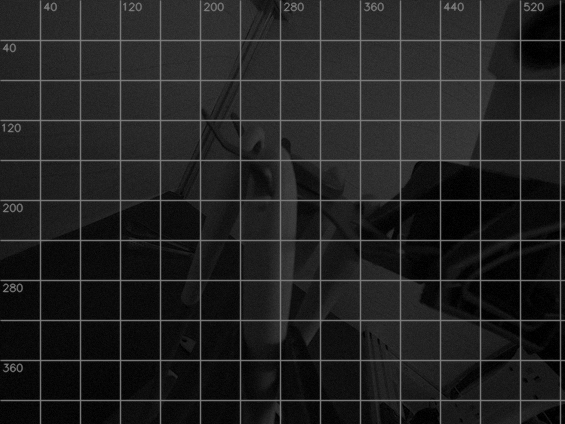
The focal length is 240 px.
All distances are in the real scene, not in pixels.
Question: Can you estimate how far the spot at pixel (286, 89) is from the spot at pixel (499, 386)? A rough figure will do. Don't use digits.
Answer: Twenty-seven inches

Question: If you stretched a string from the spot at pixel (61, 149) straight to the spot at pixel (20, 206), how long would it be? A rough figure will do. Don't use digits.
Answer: Four inches

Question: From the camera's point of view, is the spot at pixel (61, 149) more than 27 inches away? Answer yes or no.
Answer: No

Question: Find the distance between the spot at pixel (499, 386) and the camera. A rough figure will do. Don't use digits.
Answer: Sixteen inches

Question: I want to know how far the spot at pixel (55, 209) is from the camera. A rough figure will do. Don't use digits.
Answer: Sixteen inches

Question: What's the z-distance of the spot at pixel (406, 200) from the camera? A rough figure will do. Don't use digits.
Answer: Five inches

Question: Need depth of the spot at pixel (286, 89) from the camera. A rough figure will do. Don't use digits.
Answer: Twenty-five inches

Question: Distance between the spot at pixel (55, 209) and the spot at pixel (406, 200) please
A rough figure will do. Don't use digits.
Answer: Twenty-one inches

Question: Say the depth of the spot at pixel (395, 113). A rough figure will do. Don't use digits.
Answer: Twenty-four inches

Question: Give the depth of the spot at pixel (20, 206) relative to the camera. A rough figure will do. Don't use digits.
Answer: Thirteen inches

